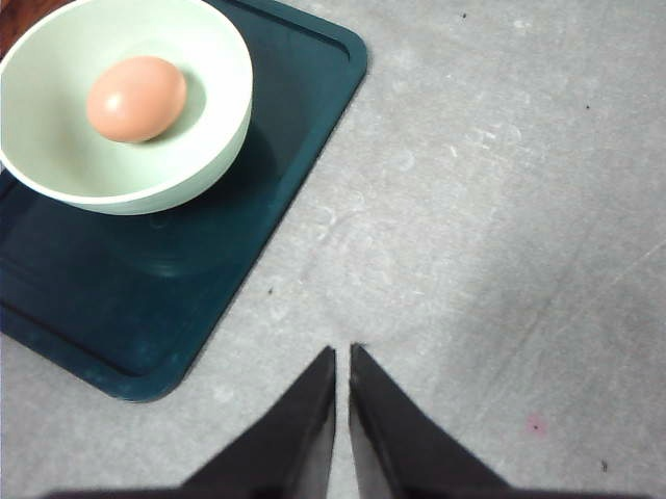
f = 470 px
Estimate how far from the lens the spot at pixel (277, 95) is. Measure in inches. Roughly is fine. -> 12
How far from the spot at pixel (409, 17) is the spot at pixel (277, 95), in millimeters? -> 114
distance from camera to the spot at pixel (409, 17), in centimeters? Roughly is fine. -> 34
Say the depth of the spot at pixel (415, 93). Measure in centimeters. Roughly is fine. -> 31
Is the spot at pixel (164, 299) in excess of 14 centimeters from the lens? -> yep
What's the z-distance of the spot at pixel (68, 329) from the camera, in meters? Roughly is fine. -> 0.26
